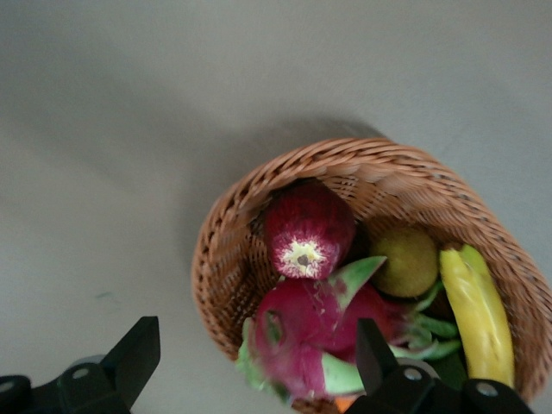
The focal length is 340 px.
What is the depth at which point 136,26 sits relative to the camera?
0.259m

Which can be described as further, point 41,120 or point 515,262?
point 41,120

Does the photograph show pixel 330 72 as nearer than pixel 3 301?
Yes

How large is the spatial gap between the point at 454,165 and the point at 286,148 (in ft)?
0.496

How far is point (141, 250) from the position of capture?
328 mm

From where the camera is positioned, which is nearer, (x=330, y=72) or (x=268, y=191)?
(x=268, y=191)

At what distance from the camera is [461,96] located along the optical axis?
0.910 feet

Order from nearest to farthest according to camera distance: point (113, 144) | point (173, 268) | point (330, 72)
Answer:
point (330, 72) → point (113, 144) → point (173, 268)

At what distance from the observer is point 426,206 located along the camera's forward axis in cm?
27.5

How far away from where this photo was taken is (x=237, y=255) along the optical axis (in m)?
0.300

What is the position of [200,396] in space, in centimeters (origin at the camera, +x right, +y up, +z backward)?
(-9.3, -22.1, -39.6)

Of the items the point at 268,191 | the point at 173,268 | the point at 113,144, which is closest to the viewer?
the point at 268,191

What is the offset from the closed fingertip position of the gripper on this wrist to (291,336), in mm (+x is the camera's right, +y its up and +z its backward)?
(19, -30, -80)

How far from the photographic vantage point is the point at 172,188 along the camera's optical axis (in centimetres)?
30.6

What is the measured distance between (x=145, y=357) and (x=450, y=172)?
22.2 cm

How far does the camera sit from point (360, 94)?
0.909ft

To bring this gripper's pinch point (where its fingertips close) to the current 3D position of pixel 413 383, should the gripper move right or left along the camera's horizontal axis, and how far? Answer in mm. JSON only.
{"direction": "right", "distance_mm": 51}

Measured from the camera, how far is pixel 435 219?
0.281 m

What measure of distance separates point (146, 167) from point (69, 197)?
3.17 inches

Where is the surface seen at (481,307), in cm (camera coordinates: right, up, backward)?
(16.6, -7.9, -27.1)

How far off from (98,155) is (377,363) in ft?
0.928

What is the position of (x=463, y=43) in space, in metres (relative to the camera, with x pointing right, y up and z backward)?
(0.147, 0.133, -0.263)

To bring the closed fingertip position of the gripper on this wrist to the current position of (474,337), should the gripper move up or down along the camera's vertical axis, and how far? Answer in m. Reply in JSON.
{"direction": "down", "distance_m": 0.044}

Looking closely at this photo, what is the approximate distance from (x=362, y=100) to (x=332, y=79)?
0.101 feet

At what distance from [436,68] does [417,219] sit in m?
0.127

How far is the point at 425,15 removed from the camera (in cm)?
25.6

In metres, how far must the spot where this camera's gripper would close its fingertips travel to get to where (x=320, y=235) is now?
0.083
